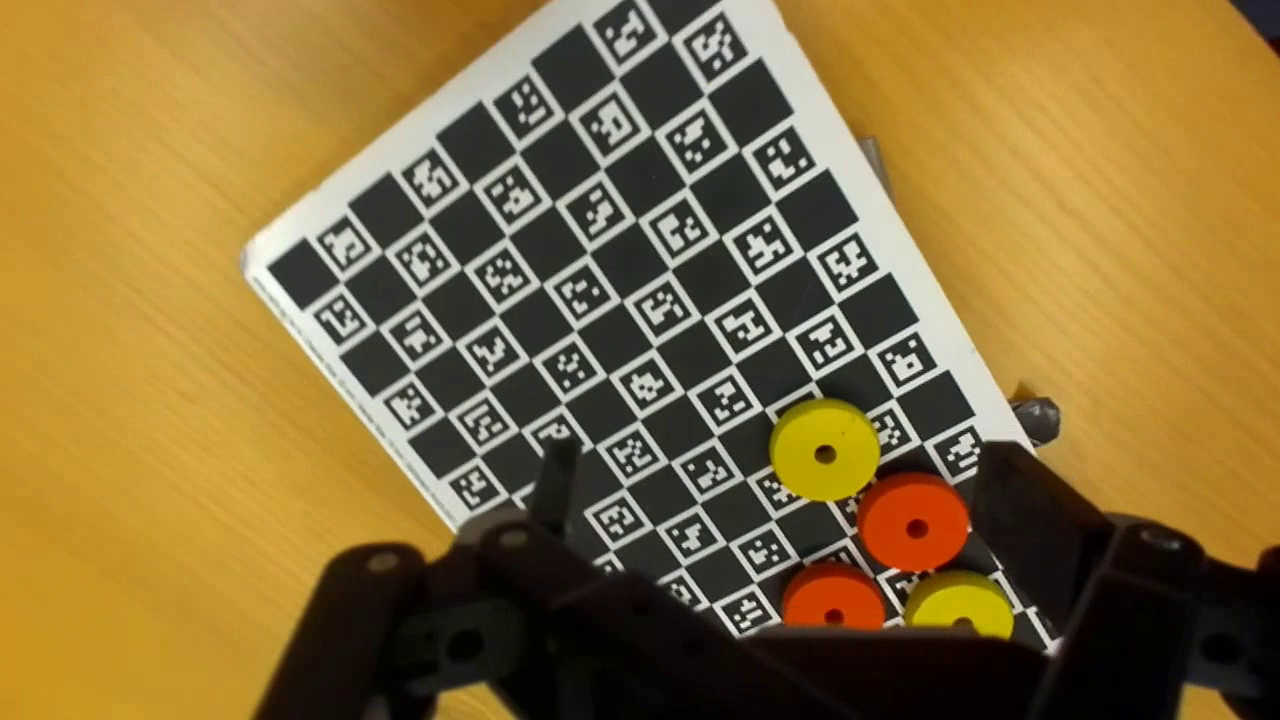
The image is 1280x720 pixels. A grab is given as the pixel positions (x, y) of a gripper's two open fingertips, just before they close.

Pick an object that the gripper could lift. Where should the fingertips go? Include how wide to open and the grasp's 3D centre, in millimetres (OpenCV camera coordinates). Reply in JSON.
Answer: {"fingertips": [[742, 469], [905, 422]], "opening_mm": 59, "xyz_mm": [63, 29, 259]}

